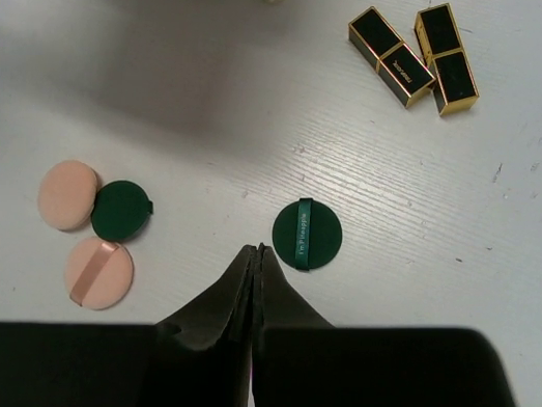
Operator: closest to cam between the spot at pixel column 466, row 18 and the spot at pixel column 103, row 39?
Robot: the spot at pixel column 466, row 18
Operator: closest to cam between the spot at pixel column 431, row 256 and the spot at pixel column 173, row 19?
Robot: the spot at pixel column 431, row 256
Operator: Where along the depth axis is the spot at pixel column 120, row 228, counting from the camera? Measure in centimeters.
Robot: It's roughly 32.8cm from the lens.
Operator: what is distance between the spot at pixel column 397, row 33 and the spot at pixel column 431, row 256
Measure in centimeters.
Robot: The distance is about 16.4cm.
